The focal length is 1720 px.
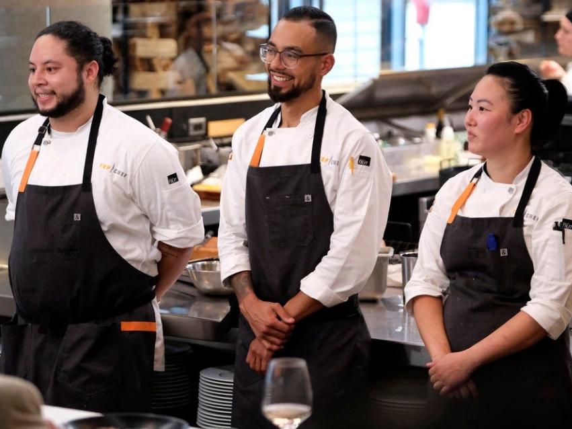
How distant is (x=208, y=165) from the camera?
342 inches

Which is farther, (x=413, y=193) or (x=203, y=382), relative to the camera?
(x=413, y=193)

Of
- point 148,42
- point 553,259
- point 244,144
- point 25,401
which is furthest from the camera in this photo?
point 148,42

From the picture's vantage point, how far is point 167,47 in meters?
8.76

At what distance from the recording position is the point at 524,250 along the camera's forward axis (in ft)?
14.3

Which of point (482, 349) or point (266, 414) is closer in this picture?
point (266, 414)

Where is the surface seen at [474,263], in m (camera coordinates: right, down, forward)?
(0.49, 0.13, 4.46)

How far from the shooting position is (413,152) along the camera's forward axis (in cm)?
1074

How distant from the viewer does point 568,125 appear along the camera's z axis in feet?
31.9

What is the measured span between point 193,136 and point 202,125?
8 centimetres

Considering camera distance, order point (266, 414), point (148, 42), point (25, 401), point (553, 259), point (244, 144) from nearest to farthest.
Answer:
point (25, 401) → point (266, 414) → point (553, 259) → point (244, 144) → point (148, 42)

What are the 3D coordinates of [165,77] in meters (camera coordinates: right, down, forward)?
(-0.61, -0.70, 8.77)

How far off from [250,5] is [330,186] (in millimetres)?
4753

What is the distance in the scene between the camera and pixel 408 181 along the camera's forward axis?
383 inches

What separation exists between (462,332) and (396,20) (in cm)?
657

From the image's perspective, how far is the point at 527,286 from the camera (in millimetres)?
4369

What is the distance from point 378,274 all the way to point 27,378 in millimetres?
1327

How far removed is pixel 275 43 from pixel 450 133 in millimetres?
6191

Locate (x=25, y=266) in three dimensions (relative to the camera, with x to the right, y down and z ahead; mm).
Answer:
(-757, 152, 5005)

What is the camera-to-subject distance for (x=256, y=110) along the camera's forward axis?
9570 millimetres

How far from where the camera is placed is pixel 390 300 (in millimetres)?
5884

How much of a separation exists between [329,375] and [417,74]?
6.35 metres
